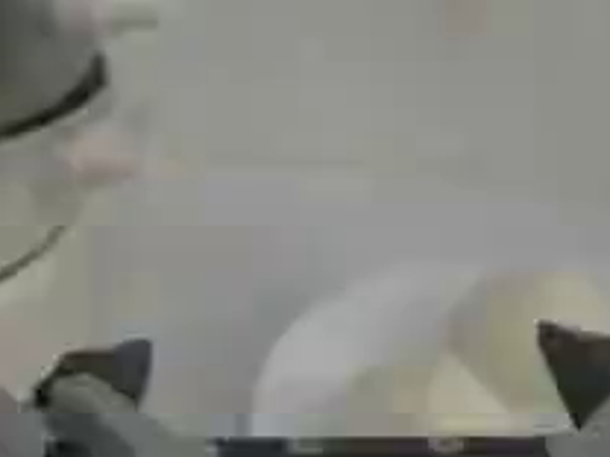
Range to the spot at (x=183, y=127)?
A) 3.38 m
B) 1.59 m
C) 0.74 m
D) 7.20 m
C) 0.74 m
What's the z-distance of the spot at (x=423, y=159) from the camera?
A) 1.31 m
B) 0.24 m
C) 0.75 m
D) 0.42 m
C) 0.75 m
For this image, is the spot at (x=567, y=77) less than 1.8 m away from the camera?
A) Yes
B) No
A) Yes
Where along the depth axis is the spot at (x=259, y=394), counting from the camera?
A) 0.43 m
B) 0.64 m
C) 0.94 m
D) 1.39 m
A) 0.43 m
